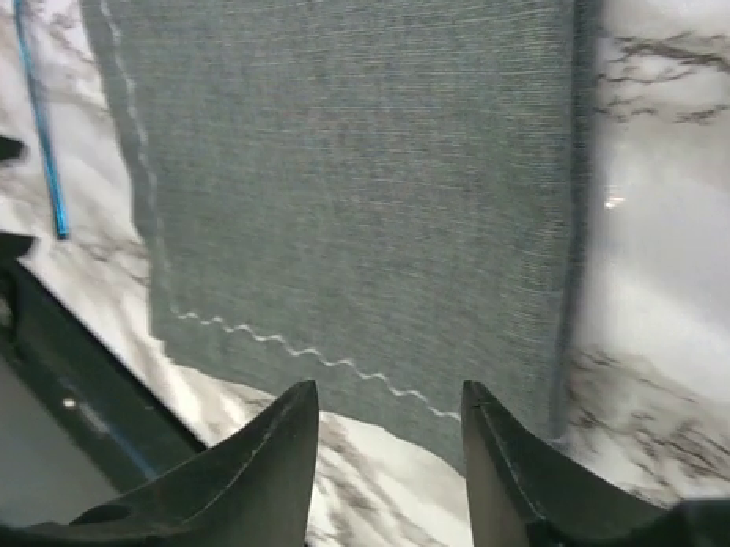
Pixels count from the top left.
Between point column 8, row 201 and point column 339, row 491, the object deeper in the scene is point column 8, row 201.
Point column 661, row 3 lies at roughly 16.3 centimeters from the camera.
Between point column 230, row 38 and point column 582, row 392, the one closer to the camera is point column 582, row 392.
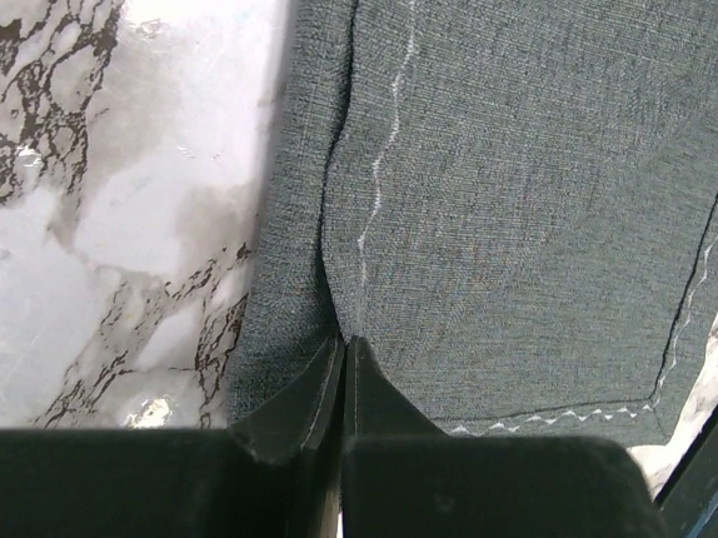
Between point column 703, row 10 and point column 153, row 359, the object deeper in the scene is point column 703, row 10.
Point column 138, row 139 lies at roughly 12.4 centimeters from the camera.
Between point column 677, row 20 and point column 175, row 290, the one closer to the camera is point column 175, row 290.
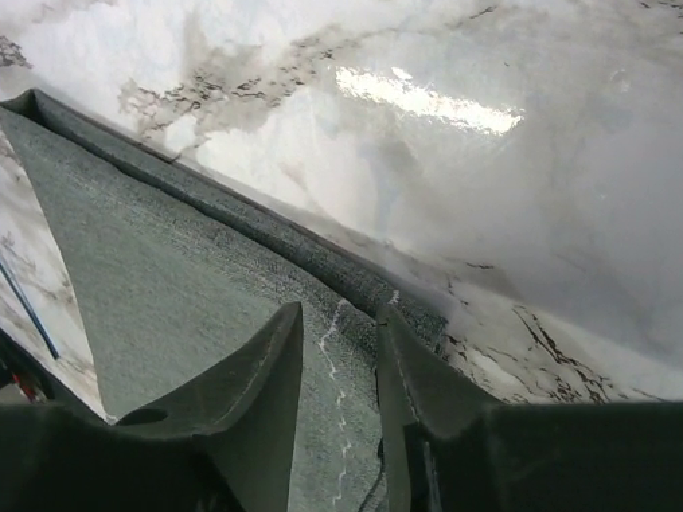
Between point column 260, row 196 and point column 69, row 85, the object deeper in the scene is point column 69, row 85.
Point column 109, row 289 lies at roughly 31.3 centimeters from the camera.
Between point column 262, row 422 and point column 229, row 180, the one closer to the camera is point column 262, row 422.
